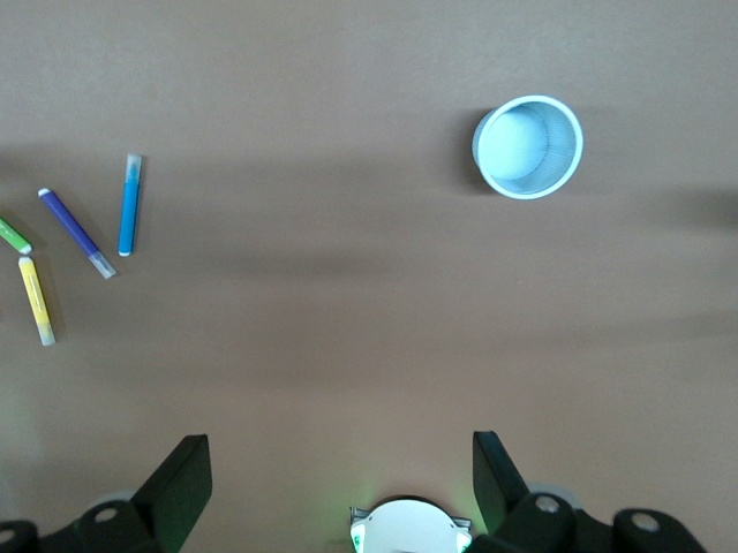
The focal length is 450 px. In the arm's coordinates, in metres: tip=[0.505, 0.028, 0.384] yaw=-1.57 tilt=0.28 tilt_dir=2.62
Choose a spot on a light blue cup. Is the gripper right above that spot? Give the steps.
Light blue cup: at (528, 141)
Where the gripper would land: (404, 215)
Gap right in the image ~ 0.132 m
Gap up in the image ~ 0.083 m
Image right, in the arm's axes = (cos(yaw), sin(yaw)) = (cos(-1.57), sin(-1.57)) = (0.001, -1.000)
Image up, in the arm's axes = (-sin(yaw), cos(yaw)) = (1.000, 0.001)
Move = gap right * image right + gap up * image up = 0.132 * (0.001, -1.000) + 0.083 * (1.000, 0.001) = (0.083, -0.132) m
Goal = tip + move = (0.505, 0.028) + (0.083, -0.132) = (0.588, -0.104) m
Length of the move = sqrt(0.083**2 + (-0.132)**2) = 0.156 m
Lined up (within 0.02 m)? 0.156 >= 0.02, so no
